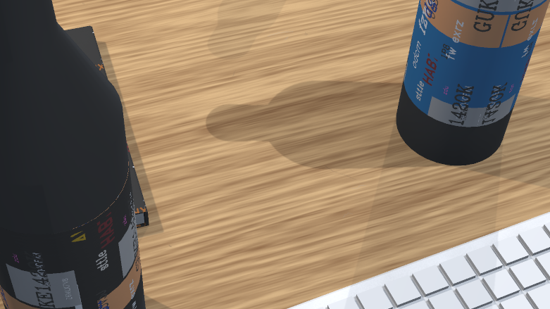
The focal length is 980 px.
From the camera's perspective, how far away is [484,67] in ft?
1.962

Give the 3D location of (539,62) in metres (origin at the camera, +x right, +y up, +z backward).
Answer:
(0.198, 0.069, -0.738)

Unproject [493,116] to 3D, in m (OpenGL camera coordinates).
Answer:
(0.141, 0.025, -0.637)

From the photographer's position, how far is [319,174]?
66.0 cm

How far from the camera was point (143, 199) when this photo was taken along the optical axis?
24.53 inches

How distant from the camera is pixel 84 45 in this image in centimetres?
70.8

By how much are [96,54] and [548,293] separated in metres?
0.348

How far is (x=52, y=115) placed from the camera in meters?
0.401

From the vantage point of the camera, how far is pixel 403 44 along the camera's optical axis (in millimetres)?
744

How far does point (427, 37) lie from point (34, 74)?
289mm

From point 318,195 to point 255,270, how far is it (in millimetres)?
72

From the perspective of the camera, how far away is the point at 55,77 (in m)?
0.397

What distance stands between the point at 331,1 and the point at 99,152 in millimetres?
389

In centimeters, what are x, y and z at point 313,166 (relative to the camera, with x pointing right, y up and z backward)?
(2.6, -0.8, -66.5)

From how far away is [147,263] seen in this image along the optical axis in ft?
2.000

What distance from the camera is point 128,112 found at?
68.9cm
